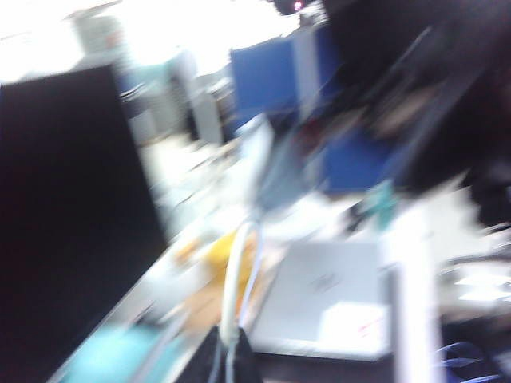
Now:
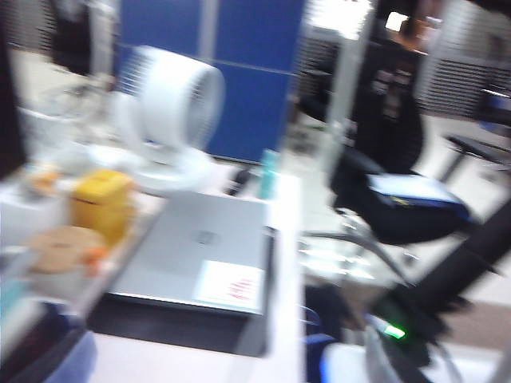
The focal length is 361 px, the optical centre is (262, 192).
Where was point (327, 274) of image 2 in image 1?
[485, 302]
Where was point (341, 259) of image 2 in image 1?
[501, 284]
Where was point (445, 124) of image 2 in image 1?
out of view
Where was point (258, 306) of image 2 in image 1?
[384, 348]
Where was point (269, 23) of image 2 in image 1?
hidden
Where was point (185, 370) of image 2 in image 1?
out of view
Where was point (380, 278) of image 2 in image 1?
out of view
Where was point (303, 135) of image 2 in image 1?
hidden
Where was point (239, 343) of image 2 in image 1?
out of view
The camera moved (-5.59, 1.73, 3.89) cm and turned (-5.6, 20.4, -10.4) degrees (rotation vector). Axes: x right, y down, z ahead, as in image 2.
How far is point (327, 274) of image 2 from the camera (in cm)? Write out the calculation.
Match in image 1: (485, 302)
Lens distortion: small
With the camera's turn undone = (485, 302) rotated by (5.6, -20.4, 10.4) degrees = (315, 275)
Disparity in x = 315 − 327 = -12 px
Pixels from centre = 315 − 262 = 53 px
Depth = (focal length × move right − pixels from centre × move ahead) / disparity = (361 × (-5.59) − 53 × 3.89) / (-12) = (-2017.99 − 206.17) / (-12) = -2224.16 / (-12) = 185.3 cm
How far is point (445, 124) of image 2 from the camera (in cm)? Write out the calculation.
Match in image 1: out of view, so can't triangulate
Depth ≈ 449.3 cm
